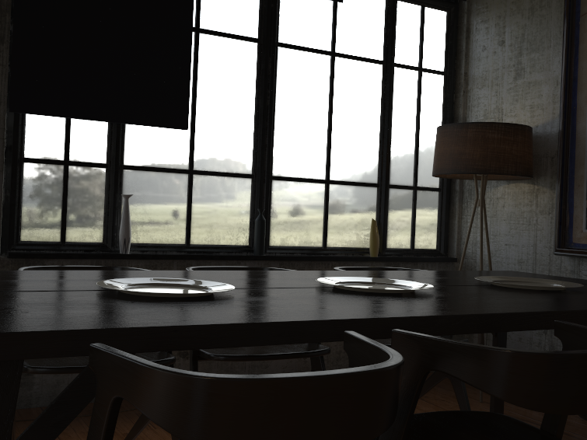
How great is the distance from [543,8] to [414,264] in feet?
7.51

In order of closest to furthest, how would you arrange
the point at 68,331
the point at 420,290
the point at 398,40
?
the point at 68,331, the point at 420,290, the point at 398,40

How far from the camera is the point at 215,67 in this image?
507 cm

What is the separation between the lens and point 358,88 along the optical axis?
5.73 m

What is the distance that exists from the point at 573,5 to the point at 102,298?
4343 mm

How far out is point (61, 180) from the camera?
4520 millimetres

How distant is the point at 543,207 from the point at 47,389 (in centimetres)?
388

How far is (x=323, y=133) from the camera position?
18.3 ft

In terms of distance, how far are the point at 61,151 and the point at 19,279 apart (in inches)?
75.5

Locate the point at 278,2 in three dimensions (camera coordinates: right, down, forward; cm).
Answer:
(-12, -168, 531)

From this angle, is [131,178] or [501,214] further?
[501,214]

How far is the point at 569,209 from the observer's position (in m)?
5.18

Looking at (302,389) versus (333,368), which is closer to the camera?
(302,389)

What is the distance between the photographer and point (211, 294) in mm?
2611

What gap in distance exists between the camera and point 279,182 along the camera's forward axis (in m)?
5.37

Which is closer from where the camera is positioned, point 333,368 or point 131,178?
point 131,178

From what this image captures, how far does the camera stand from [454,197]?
6229mm

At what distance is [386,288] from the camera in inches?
124

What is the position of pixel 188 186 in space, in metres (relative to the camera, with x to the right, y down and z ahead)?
(-0.76, -0.24, 4.98)

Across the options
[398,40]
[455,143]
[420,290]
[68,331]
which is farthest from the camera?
[398,40]

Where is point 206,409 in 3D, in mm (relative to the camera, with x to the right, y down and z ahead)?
(-174, 378, 1371)

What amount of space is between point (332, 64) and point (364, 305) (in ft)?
11.3

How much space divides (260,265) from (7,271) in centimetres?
236
